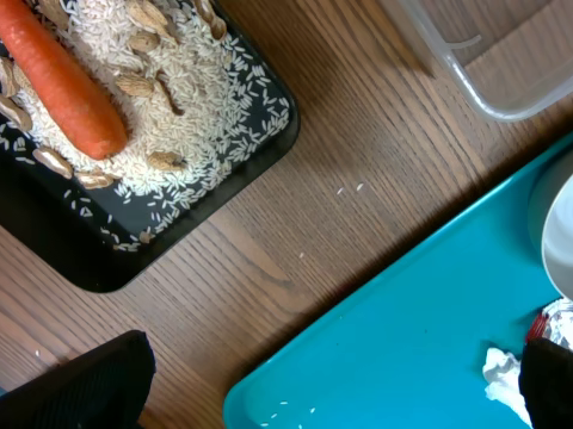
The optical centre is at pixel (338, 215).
**Question:** Give the carrot's location relative to the fingertip point as (x, y, z) in centimetres; axes follow the camera with x right, y down, z forward.
**Answer:** (-14.4, -9.6, 11.9)

